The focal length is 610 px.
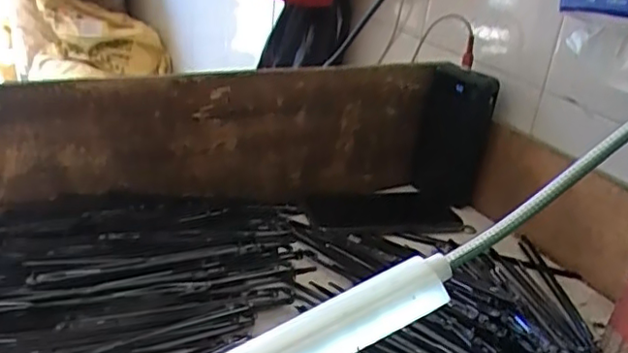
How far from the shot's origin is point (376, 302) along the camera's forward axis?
19.9cm

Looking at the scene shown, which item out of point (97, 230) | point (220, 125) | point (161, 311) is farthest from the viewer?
point (220, 125)

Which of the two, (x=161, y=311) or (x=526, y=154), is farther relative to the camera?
(x=526, y=154)

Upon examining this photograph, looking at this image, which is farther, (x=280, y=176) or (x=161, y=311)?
(x=280, y=176)

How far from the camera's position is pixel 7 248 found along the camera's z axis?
0.500 m

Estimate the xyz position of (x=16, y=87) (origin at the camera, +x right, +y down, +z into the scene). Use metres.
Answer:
(-0.238, -0.071, 0.492)

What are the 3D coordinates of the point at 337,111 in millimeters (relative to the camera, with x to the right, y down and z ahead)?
(25, -70, 658)

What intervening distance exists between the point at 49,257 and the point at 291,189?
0.245 m

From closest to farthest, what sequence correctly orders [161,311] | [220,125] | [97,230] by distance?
[161,311], [97,230], [220,125]

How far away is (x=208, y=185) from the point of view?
2.060 feet

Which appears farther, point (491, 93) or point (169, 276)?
point (491, 93)

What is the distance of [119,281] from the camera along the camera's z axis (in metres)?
0.491

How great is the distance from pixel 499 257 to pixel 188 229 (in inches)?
12.31

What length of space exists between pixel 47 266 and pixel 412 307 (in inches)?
14.47

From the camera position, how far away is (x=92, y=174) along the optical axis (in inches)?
22.24

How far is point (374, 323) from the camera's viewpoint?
0.645 feet

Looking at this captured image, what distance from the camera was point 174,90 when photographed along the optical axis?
550mm

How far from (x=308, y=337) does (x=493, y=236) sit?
0.250ft

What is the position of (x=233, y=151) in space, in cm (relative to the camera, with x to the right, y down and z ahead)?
(-8.3, -2.5, 63.2)

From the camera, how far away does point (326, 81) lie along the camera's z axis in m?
0.634

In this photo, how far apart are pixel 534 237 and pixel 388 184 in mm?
179

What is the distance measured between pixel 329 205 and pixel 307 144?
0.262 feet

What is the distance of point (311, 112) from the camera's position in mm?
641
